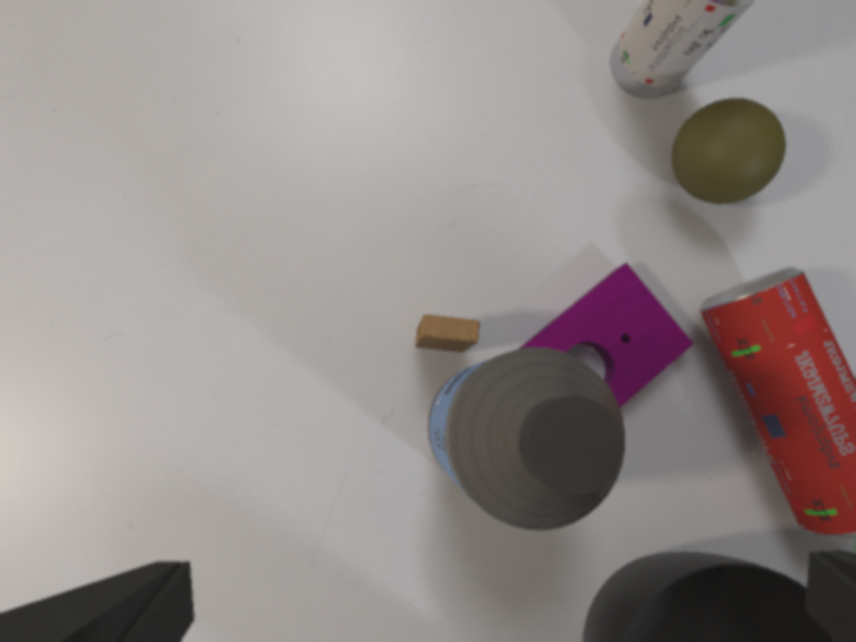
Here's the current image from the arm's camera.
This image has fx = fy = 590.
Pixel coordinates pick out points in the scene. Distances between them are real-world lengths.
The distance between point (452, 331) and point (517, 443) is 0.085 m.
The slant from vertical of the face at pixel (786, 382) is 50 deg.
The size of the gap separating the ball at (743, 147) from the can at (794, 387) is 0.043 m.
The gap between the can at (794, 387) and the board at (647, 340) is 0.010 m.
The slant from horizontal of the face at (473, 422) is 53 deg.
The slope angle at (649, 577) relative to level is 84 deg.
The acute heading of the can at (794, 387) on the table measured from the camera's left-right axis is 68 deg.
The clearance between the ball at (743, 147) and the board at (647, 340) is 0.053 m.
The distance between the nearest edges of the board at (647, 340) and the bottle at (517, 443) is 0.006 m.
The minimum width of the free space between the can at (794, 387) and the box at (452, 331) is 0.128 m.
